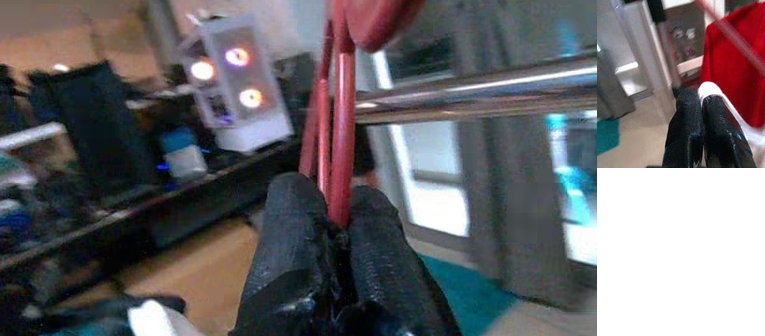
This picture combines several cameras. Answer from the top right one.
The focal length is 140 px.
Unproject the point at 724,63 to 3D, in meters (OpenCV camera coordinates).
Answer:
(0.136, -0.063, 0.436)

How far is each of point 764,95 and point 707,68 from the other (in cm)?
19.8

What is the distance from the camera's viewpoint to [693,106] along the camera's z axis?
68 millimetres

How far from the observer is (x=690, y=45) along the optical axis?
3.126ft

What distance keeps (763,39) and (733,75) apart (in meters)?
0.133

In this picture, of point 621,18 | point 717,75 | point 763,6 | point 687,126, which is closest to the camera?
point 687,126

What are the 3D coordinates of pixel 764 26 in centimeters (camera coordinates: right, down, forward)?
(20.4, -14.2, 33.4)

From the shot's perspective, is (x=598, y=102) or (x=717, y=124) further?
(x=598, y=102)

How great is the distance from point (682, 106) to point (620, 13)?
44.49 inches

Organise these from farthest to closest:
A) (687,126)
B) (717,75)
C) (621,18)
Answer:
(621,18) > (717,75) > (687,126)

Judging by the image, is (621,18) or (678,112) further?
(621,18)

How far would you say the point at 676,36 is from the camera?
0.940m

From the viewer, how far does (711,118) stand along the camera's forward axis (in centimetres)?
6.4

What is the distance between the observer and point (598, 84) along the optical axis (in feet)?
3.322

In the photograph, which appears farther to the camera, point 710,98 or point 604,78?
point 604,78

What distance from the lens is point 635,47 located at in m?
1.122

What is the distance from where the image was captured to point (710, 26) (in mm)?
401

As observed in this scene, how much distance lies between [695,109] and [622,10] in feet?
3.665

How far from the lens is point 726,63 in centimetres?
43.3

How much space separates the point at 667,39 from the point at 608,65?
91.7 centimetres

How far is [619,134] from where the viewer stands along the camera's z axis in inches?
45.13

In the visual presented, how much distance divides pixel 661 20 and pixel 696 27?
0.738 meters

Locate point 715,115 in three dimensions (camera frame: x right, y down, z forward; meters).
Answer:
(0.016, 0.015, 0.064)
